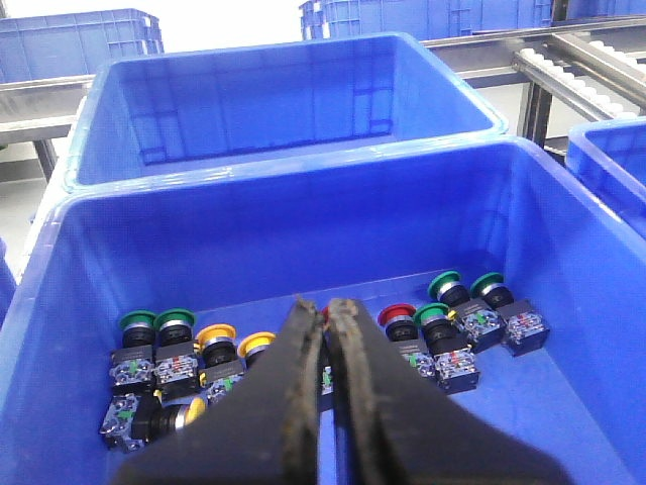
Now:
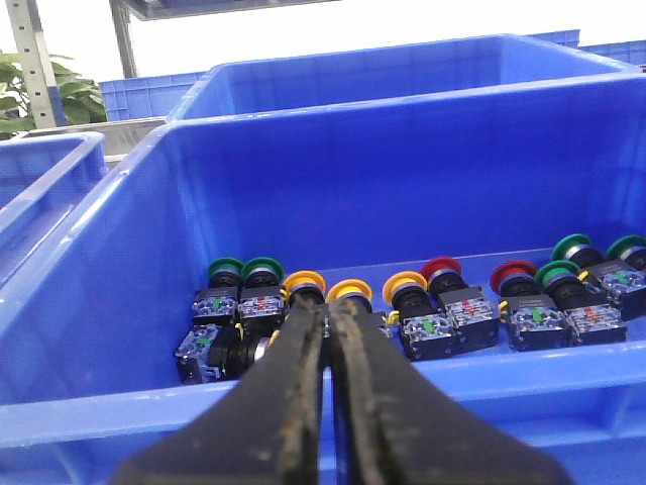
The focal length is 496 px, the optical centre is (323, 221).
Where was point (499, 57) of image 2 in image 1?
[393, 56]
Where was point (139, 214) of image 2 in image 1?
[52, 329]
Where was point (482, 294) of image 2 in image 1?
hidden
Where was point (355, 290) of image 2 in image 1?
[264, 342]
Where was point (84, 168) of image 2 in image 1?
out of view
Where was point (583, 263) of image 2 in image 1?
[453, 300]
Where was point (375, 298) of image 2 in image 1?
hidden
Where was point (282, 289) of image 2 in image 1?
[195, 343]
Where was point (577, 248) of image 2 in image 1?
[449, 285]
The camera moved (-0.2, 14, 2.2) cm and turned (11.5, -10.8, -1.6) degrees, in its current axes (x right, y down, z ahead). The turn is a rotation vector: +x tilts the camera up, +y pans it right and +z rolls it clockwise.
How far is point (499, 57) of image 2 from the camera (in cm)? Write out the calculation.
Same point in image 1: (393, 56)
Lens distortion: small
Without the rotation = (393, 56) rotated by (-11.5, 10.8, 1.6) degrees = (490, 160)
Disparity in y = 160 - 57 = 103 px
Pixels from centre = 160 - 221 = -61 px
Depth = (focal length · move down - pixels from centre · move ahead) / disparity = (496 · 14 - (-61) · 2.2) / 103 = (6944 - (-134.2)) / 103 = 7078.2 / 103 = 68.7 cm
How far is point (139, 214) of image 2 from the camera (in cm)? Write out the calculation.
Same point in image 1: (52, 329)
Lens distortion: small
Without the rotation = (52, 329) rotated by (-11.5, 10.8, 1.6) degrees = (147, 419)
Disparity in y = 419 - 214 = 205 px
Pixels from centre = 419 - 221 = 198 px
Depth = (focal length · move down - pixels from centre · move ahead) / disparity = (496 · 14 - 198 · 2.2) / 205 = (6944 - 435.6) / 205 = 6508.4 / 205 = 31.7 cm
